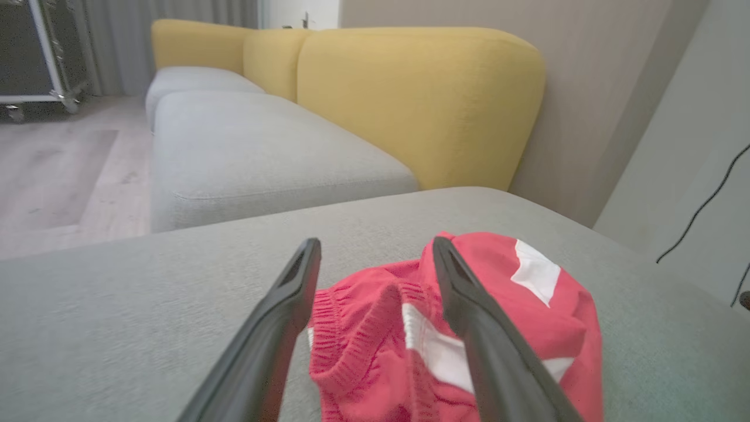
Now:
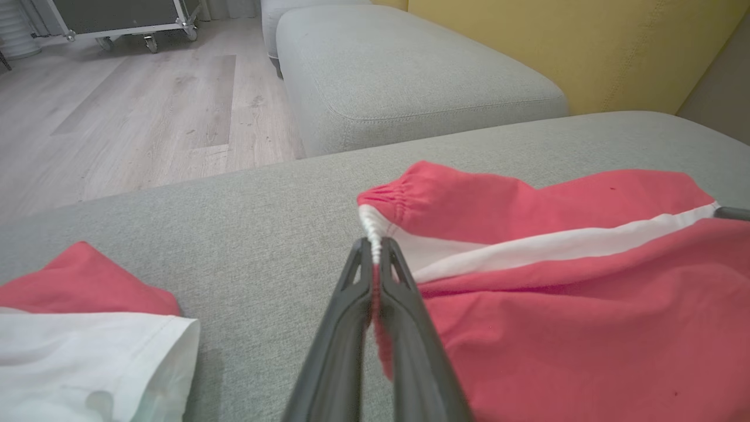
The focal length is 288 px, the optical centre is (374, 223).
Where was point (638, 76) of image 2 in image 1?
[467, 159]
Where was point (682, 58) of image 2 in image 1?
[498, 144]
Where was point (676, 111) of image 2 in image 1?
[509, 186]
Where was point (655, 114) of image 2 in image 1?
[477, 189]
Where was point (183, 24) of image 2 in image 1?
[59, 97]
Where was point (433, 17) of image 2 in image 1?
[316, 108]
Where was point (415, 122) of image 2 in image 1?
[259, 200]
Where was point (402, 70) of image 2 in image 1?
[256, 151]
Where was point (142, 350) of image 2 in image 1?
out of view
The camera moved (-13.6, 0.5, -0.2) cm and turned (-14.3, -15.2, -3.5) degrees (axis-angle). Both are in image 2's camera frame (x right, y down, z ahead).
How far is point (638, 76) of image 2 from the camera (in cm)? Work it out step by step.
In image 1: (467, 159)
Lens distortion: too large to triangulate
Depth by eye ≈ 57.1 cm
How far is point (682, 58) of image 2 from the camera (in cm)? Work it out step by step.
In image 1: (498, 144)
Lens distortion: too large to triangulate
Depth by eye ≈ 56.1 cm
